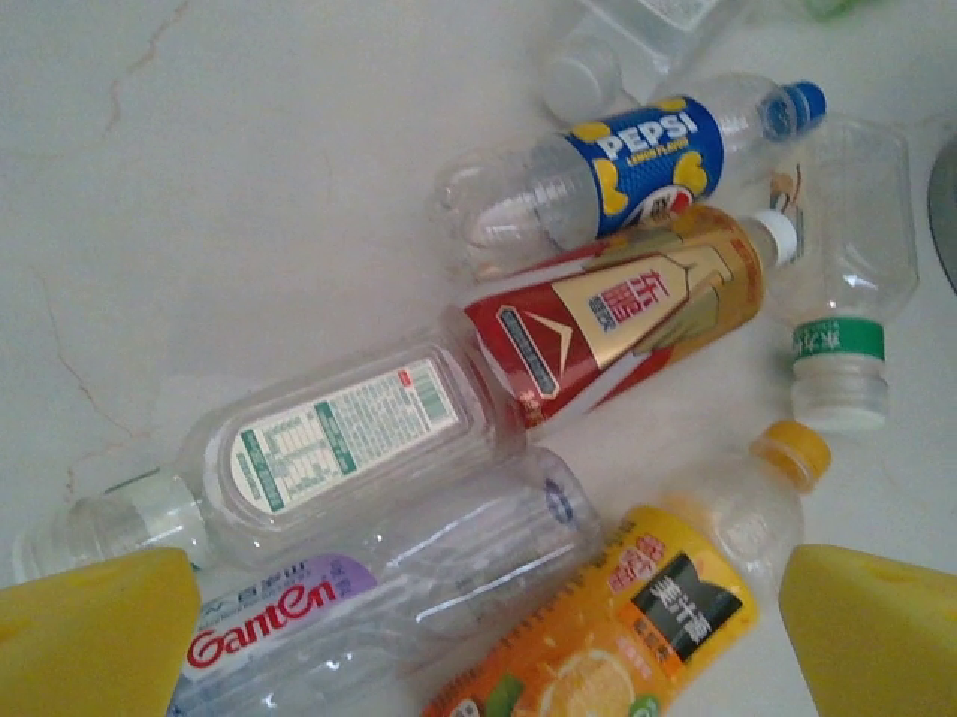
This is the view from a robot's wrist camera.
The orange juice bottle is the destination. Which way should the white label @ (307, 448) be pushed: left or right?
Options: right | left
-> right
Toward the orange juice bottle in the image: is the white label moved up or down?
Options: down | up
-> down
